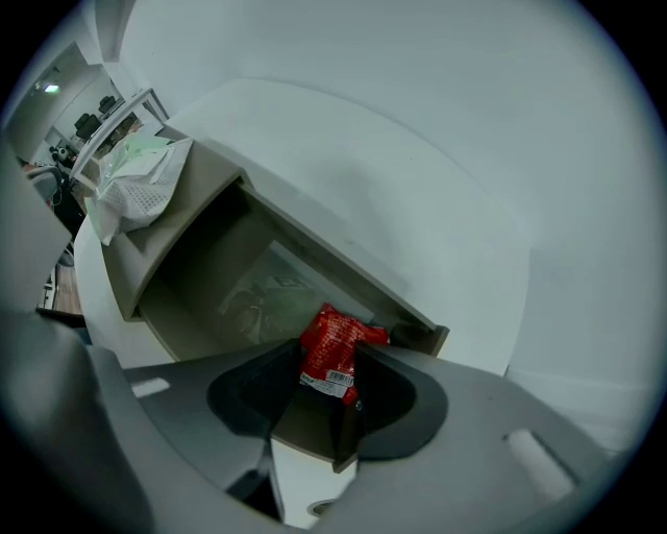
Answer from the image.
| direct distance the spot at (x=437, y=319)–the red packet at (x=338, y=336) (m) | 0.107 |
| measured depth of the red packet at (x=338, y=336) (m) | 0.107 |
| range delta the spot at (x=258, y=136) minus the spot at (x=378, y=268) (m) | 0.029 |
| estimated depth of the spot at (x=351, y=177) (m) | 0.162 |
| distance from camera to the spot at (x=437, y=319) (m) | 0.136 |
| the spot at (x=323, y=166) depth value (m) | 0.163 |
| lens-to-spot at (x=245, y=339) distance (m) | 0.116 |
